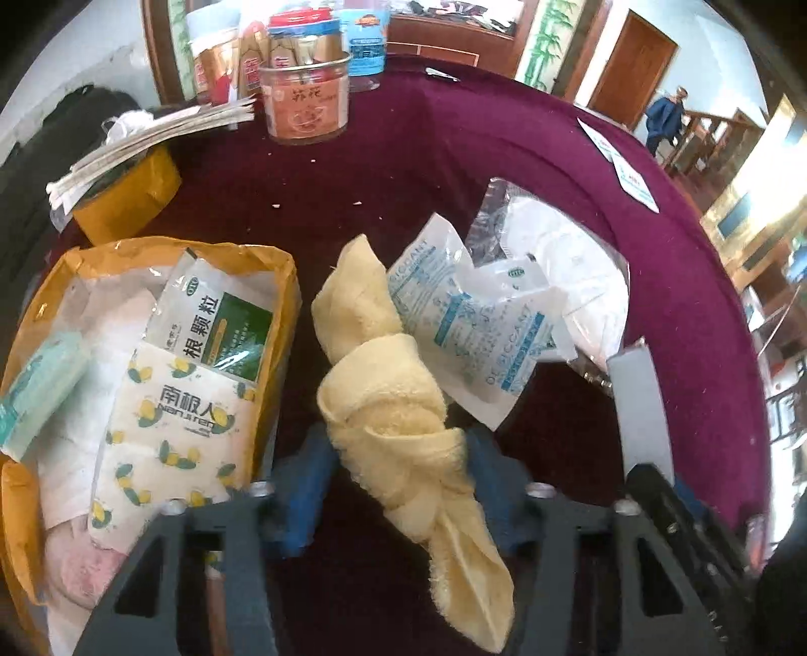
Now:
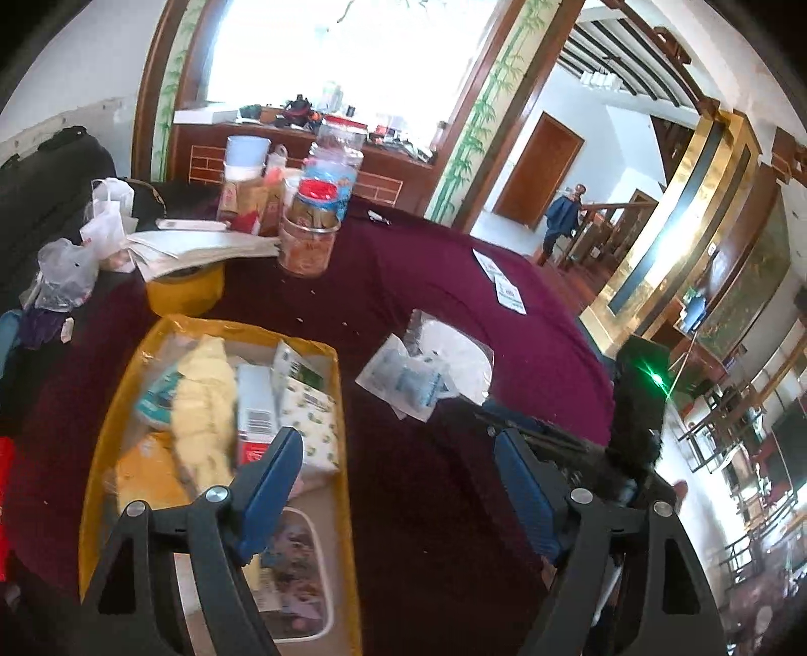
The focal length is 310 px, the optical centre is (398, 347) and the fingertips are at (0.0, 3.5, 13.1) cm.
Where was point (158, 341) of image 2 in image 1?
[56, 294]
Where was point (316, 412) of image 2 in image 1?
[185, 438]
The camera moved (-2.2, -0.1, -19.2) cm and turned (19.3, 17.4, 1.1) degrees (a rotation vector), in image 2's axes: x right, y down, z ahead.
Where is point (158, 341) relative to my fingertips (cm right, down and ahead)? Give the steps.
Same point in image 1: (56, 294)
Lens distortion: too large to triangulate
Depth by eye ≈ 22.6 cm
Right of the camera ≈ -22.4 cm
Down from the camera ≈ -0.6 cm
Offset = (right, down, depth) - fingertips = (-22.4, -0.6, 22.6) - (0.0, 3.5, 13.1) = (-22.4, -4.1, 9.5) cm
If I closed now, would that point be between the fingertips? no
